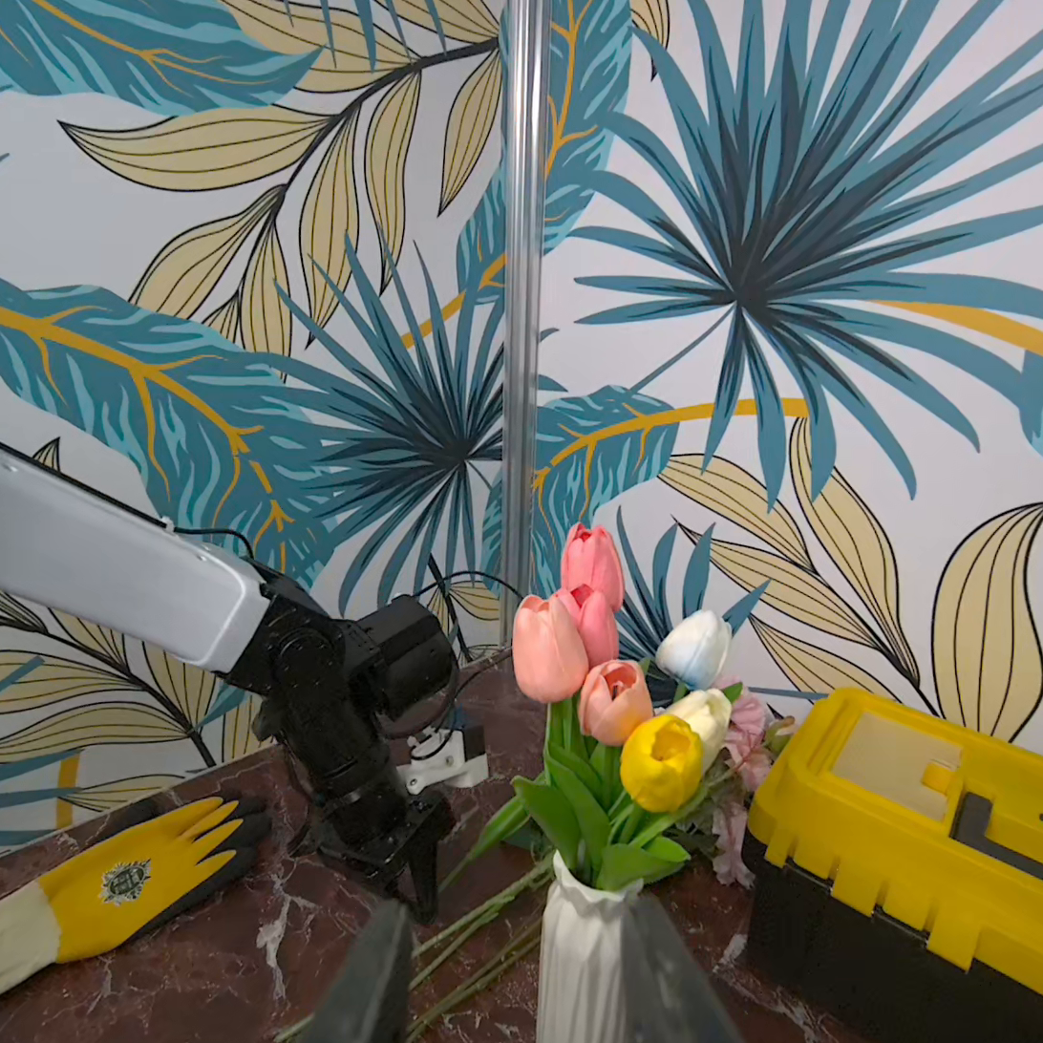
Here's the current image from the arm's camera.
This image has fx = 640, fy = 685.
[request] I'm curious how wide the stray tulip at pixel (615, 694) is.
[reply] 3.2 cm
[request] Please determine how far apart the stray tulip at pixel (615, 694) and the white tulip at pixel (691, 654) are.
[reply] 7.9 cm
